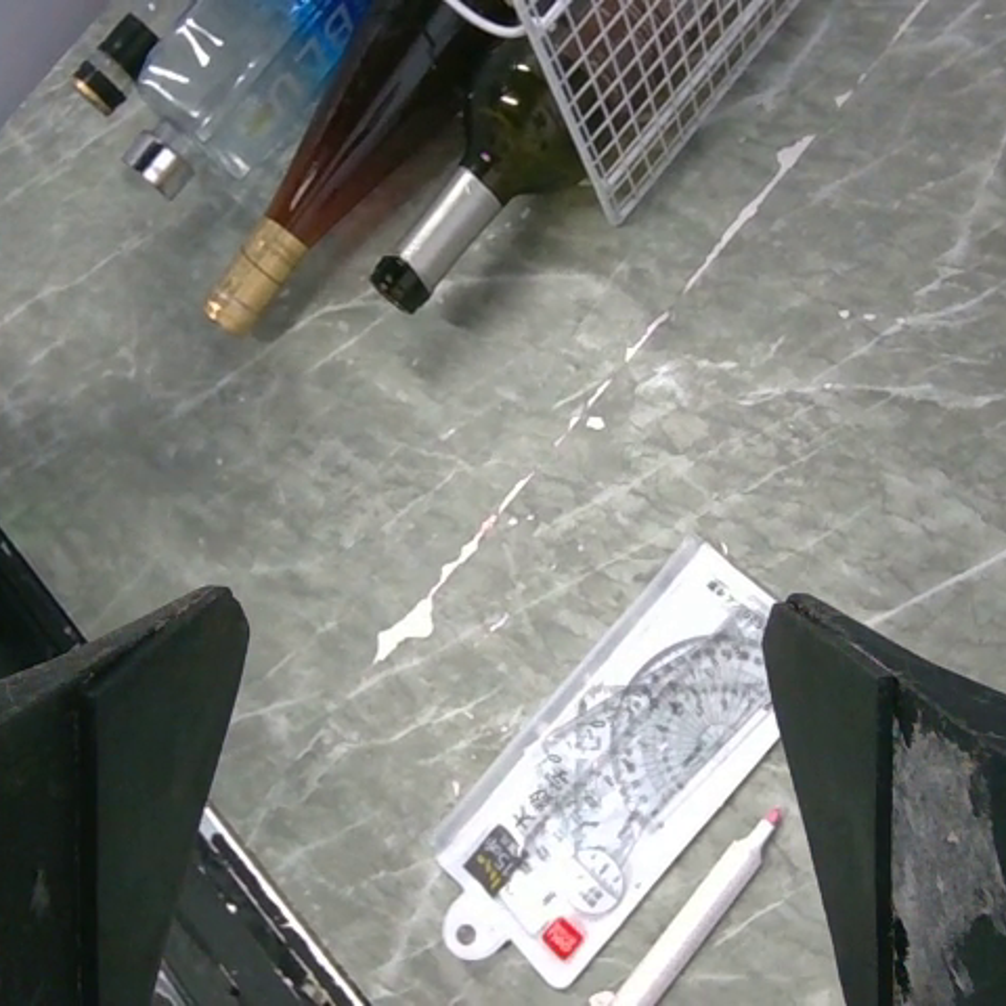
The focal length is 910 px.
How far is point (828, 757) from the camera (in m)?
0.12
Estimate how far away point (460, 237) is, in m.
0.43
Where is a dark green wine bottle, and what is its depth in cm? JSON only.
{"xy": [518, 162], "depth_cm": 42.7}
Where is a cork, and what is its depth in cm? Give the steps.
Position in the image: (271, 252)
Endpoints: (222, 325), (286, 232)
Size in pixels = √((286 - 222)² + (325 - 232)²) = 113 px
True size ≈ 5.9 cm
Depth = focal length · true size / size in pixels = 910 · 5.9 / 113 = 47.5 cm
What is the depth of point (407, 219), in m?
0.50
